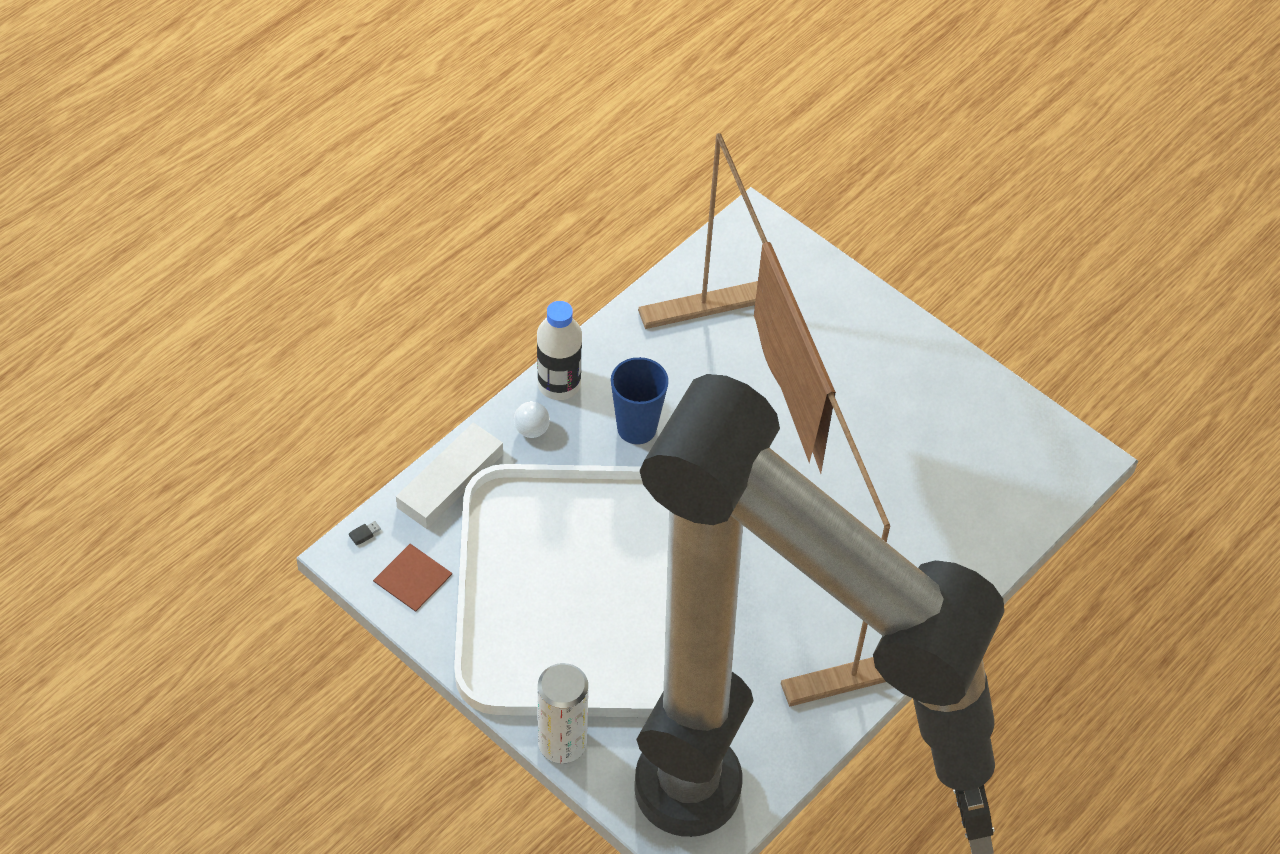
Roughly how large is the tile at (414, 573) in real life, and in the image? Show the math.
Real span ≈ 6.1 cm
Opposite edges: (397, 598), (427, 556)
Span in pixels = √((427 - 397)² + (598 - 556)²) = 52 px
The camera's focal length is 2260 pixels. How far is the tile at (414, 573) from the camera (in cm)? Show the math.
Distance from the camera = focal length × real span / span in pixels = 2260 × 6.1 / 52 = 265.1 cm
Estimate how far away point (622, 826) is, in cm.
240.3
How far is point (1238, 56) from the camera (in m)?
4.08
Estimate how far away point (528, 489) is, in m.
2.64
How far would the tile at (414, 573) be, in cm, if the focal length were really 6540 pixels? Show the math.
Distance from the camera = focal length × real span / span in pixels = 6540 × 6.1 / 52 = 767.2 cm
